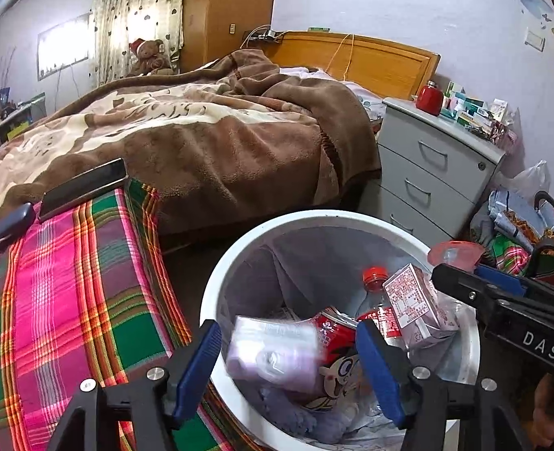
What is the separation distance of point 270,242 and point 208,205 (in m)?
0.348

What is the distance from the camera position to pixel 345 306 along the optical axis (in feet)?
0.961

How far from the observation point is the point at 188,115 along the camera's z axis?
2.154ft

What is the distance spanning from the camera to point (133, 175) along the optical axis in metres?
0.468

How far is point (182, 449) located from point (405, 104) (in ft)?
2.830

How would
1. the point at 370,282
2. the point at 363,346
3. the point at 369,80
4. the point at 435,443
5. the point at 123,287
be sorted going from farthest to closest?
the point at 369,80
the point at 370,282
the point at 123,287
the point at 363,346
the point at 435,443

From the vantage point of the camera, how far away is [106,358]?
13.1 centimetres

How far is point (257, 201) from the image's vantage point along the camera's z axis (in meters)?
0.626

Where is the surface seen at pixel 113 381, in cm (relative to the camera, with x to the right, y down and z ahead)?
(-11.6, 10.1, 12.0)

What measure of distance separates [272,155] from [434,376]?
60.6 cm

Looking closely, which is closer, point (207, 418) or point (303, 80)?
point (207, 418)

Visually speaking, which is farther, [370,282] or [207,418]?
[370,282]

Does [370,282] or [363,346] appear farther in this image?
[370,282]

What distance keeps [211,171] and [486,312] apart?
54.8cm

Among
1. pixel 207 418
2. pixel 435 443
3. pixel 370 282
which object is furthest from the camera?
pixel 370 282

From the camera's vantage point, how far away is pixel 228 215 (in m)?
0.588

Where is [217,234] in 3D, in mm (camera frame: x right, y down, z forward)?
(-144, 21, 602)

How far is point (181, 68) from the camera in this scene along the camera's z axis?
77.65 inches

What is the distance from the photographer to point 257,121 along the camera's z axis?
649 millimetres

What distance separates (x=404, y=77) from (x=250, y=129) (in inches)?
31.01

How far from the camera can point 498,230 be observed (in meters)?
0.339

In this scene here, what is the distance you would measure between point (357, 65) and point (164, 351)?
1355 mm

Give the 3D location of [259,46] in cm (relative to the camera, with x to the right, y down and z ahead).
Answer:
(-14.9, -133.0, 150.2)
